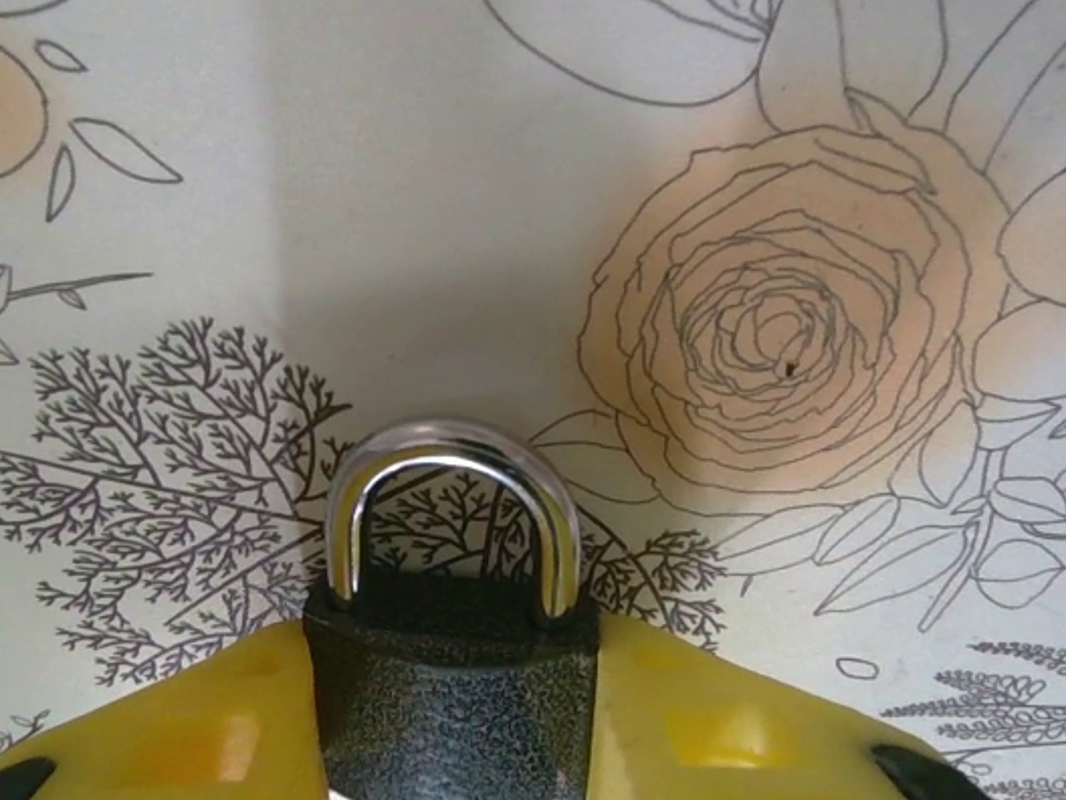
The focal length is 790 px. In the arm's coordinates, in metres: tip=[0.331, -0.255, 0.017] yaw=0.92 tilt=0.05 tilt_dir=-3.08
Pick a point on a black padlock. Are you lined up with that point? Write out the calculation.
Black padlock: at (451, 702)
Where the gripper would land: (462, 665)
Error right in the image: about -0.001 m
Error up in the image: about 0.006 m (measured in the arm's xy plane; from this camera angle, the point appears below the landing spot)
Image right, in the arm's axes = (cos(yaw), sin(yaw)) = (cos(0.92), sin(0.92)) = (0.606, 0.796)
Image up, in the arm's axes = (-sin(yaw), cos(yaw)) = (-0.796, 0.606)
Move = error right * image right + error up * image up = -0.001 * (0.606, 0.796) + 0.006 * (-0.796, 0.606) = (-0.005, 0.003) m
New position = tip + move = (0.331, -0.255) + (-0.005, 0.003) = (0.326, -0.252) m
Length of the move = sqrt((-0.005)^2 + 0.003^2) = 0.006 m
Lined up (within 0.02 m)? 0.006 < 0.02, so yes
